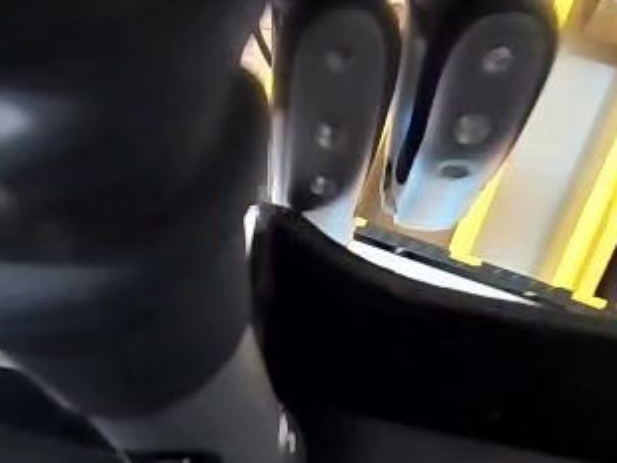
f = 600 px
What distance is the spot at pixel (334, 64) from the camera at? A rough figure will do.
~9 cm
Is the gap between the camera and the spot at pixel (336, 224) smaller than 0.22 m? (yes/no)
yes
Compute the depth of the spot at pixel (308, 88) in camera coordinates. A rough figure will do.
~9 cm
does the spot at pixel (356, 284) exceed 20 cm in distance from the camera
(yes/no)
no
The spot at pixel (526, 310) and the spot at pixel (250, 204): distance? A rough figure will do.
~6 cm
